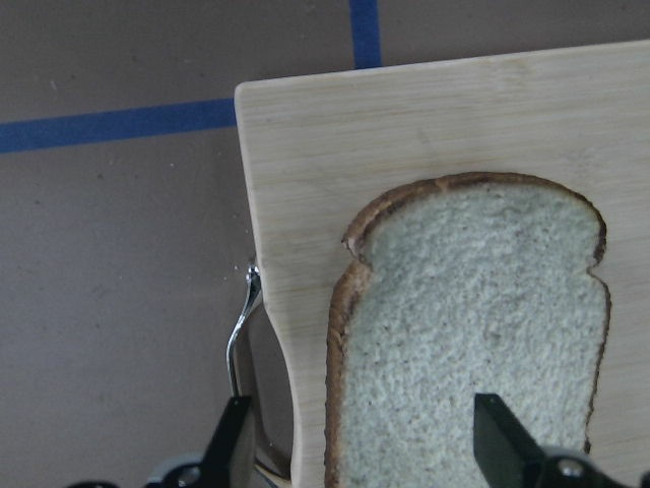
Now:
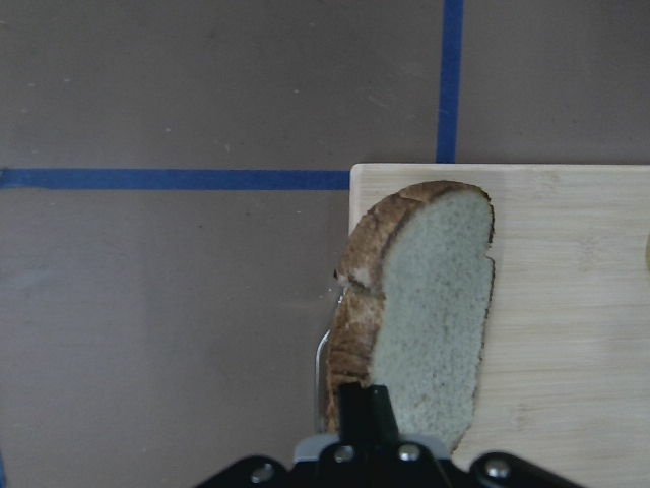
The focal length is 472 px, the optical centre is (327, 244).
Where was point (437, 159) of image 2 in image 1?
[355, 65]
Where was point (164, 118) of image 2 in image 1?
out of view
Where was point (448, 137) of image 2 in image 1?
[367, 33]
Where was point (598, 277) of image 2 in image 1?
[599, 203]
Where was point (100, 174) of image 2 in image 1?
out of view
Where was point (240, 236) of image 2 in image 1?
[96, 209]
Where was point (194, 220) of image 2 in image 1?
[27, 194]
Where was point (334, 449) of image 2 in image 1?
on the gripper
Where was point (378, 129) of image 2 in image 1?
[265, 32]
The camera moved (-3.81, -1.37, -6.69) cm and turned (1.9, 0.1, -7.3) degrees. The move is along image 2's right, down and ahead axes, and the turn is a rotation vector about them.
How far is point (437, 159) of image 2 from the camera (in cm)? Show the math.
In image 1: (355, 65)
Lens distortion: small
Corrected for the turn = (355, 65) rotated by (-1.9, -0.1, 7.3) degrees = (375, 88)
Shift in y = 88 - 159 = -71 px
Pixels from centre = 88 - 244 = -156 px
Depth = (focal length * move down - pixels from centre * move ahead) / shift = (472 * (-1.37) - (-156) * (-6.69)) / (-71) = (-646.64 - 1043.64) / (-71) = -1690.28 / (-71) = 23.8 cm
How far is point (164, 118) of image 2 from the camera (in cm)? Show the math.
In image 1: out of view, so can't triangulate
Depth by eye: about 22.3 cm
